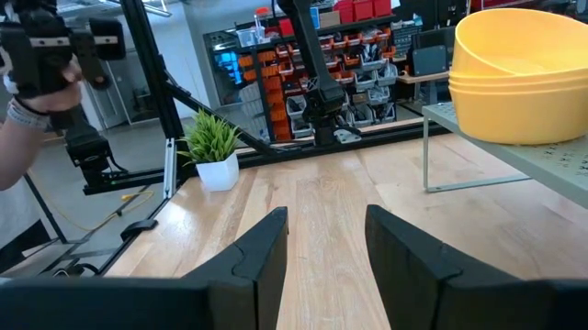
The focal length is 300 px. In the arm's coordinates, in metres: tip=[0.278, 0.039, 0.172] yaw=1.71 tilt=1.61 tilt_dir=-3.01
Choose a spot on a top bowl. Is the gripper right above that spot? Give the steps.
Top bowl: pixel (513, 41)
Where the gripper would land: below the image
Gap right in the image ≈ 0.204 m
Gap up in the image ≈ 0.204 m
Image right, in the arm's axes = (cos(yaw), sin(yaw)) = (cos(1.71), sin(1.71)) = (-0.139, 0.990)
Image up, in the arm's axes = (-sin(yaw), cos(yaw)) = (-0.990, -0.139)
Move = gap right × image right + gap up × image up = 0.204 × (-0.139, 0.990) + 0.204 × (-0.990, -0.139) = (-0.230, 0.174) m
Goal = tip + move = (0.278, 0.039) + (-0.230, 0.174) = (0.048, 0.213) m
Length of the move = √((-0.230)² + 0.174²) = 0.288 m
Lined up (within 0.02 m)? 0.288 ≥ 0.02, so no
